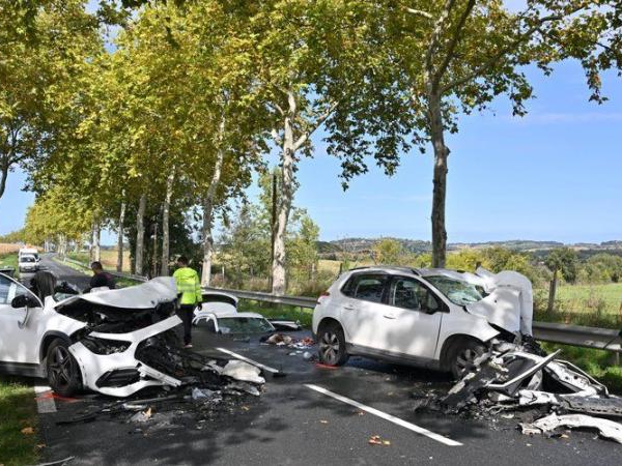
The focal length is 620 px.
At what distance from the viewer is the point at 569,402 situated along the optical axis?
22.5 feet

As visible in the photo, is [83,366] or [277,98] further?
[277,98]

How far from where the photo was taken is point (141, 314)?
27.2ft

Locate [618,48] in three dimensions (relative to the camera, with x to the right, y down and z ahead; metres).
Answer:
(7.20, -4.33, 14.68)

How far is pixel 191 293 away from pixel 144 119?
58.6ft

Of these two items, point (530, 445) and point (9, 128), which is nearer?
point (530, 445)

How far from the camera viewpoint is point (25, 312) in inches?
326

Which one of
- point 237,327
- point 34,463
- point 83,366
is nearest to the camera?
point 34,463

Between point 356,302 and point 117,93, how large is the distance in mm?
20396

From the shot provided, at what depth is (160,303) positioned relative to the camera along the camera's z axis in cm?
840

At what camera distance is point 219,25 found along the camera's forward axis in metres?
20.6

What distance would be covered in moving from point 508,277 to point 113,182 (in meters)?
29.3

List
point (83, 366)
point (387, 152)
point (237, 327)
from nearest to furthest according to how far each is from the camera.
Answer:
point (83, 366), point (237, 327), point (387, 152)

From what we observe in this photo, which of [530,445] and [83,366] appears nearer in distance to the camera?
[530,445]

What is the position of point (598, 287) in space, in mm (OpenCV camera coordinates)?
(7513, 1422, 16371)

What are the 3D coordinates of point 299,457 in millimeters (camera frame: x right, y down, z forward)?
(-108, 2025, 5593)

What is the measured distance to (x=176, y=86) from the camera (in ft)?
80.3

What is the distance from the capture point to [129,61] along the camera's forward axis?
1041 inches

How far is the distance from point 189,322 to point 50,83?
13.7m

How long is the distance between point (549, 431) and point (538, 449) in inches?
23.8

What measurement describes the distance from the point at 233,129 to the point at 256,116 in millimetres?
4936

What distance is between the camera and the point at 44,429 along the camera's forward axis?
6.45 meters

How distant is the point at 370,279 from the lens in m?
10.2
